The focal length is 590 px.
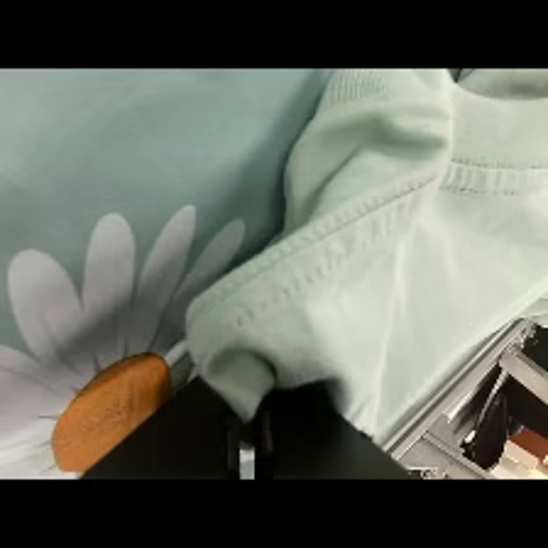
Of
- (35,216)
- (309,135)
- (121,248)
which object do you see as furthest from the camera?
(309,135)

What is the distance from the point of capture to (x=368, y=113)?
0.16 meters

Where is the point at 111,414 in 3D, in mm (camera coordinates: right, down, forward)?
(-39, 35, 157)

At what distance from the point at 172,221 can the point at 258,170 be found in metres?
0.03

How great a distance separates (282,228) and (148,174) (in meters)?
0.06

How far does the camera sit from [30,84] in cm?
10.0

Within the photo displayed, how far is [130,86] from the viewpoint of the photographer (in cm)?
11.6

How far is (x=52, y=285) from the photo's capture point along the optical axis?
0.12m

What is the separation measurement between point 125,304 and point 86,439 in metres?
0.04

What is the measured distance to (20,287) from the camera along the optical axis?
11.8cm

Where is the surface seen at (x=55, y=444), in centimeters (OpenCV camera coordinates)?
(-5.0, 4.0, 14.7)

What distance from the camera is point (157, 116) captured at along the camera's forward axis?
0.12 metres

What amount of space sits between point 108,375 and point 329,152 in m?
0.08

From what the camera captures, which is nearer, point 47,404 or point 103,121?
point 103,121

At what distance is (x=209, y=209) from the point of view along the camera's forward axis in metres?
0.15

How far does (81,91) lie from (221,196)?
0.05 metres

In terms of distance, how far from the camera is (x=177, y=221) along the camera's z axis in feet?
0.47

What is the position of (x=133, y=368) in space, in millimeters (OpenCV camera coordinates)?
(-32, 23, 156)

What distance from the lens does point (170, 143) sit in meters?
0.13

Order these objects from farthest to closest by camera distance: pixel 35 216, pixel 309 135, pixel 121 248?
1. pixel 309 135
2. pixel 121 248
3. pixel 35 216

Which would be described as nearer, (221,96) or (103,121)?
(103,121)

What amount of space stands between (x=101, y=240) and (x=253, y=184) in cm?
4.9
